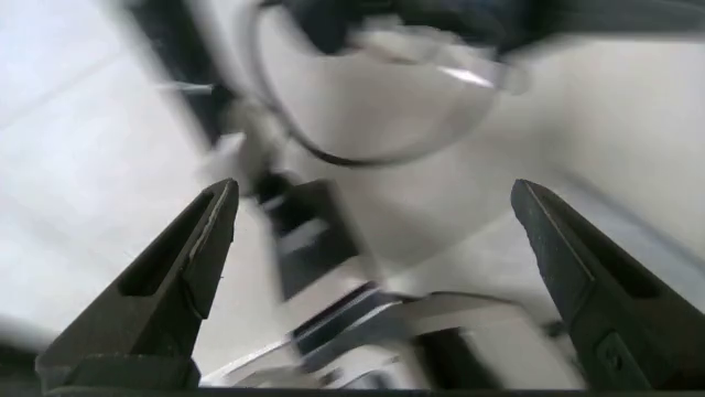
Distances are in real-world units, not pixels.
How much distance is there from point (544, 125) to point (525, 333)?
1.581ft

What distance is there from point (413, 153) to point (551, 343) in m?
0.471

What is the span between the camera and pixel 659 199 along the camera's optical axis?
2.206ft

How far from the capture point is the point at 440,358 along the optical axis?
61.6cm

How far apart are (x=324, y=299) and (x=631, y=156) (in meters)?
0.639

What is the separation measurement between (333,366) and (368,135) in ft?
1.640

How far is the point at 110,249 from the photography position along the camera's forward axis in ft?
2.572

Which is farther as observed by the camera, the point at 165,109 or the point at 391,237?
the point at 391,237

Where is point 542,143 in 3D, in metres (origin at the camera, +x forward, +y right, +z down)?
(0.854, 0.457, -0.128)

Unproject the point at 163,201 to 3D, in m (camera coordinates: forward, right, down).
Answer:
(0.746, -0.385, 0.007)

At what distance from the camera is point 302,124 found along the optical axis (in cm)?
74.2

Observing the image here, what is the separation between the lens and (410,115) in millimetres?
798

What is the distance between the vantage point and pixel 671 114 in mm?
552

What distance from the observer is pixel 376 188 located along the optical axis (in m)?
0.879

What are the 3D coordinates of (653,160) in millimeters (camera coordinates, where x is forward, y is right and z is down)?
(633, 536, -66)

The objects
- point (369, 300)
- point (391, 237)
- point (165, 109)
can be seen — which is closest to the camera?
point (369, 300)

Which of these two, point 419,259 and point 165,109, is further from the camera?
point 419,259

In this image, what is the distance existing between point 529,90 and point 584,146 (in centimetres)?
18.8

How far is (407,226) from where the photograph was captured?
3.131 feet

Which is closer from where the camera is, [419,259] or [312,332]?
[312,332]

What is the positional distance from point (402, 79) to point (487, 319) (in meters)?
0.491

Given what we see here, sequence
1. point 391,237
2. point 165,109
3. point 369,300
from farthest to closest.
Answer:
point 391,237, point 165,109, point 369,300

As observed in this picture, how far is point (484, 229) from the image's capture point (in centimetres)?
98.2
